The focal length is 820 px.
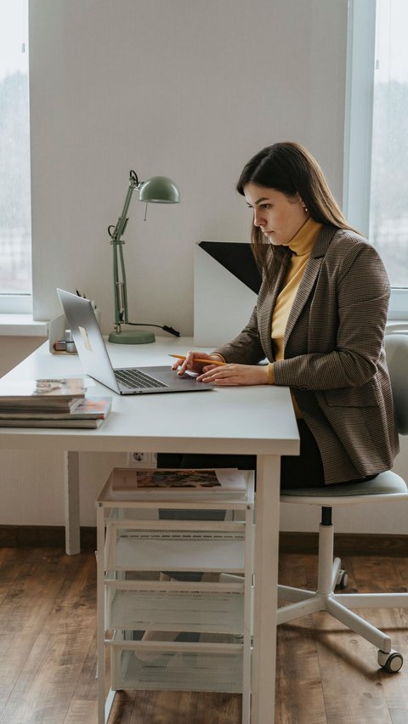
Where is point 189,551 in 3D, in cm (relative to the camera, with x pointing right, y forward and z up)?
(-3, 180, -42)

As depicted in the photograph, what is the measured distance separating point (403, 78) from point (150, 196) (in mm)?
1026

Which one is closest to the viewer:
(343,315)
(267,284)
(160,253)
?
(343,315)

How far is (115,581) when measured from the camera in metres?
1.78

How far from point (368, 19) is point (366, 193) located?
0.58 m

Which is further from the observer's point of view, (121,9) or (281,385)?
(121,9)

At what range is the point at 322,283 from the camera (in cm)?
206

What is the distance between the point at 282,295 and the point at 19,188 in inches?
47.0

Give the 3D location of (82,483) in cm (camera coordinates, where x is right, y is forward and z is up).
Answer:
(-44, 296, -44)

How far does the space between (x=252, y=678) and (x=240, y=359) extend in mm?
886

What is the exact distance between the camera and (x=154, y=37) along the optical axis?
271 cm

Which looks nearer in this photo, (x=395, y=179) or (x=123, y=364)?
(x=123, y=364)

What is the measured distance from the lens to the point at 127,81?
274cm

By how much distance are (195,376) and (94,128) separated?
1.10 m

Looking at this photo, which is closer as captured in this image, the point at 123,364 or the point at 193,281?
the point at 123,364

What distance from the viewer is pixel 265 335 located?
2297mm

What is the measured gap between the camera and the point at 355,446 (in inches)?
78.6

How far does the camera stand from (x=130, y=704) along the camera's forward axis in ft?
6.57

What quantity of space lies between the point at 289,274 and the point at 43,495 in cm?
129

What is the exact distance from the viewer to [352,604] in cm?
235

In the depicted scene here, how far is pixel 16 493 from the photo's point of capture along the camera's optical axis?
117 inches

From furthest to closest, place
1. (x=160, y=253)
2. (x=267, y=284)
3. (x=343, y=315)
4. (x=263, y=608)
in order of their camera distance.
(x=160, y=253) → (x=267, y=284) → (x=343, y=315) → (x=263, y=608)

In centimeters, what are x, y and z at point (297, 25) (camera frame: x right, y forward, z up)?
(30, 267, 110)
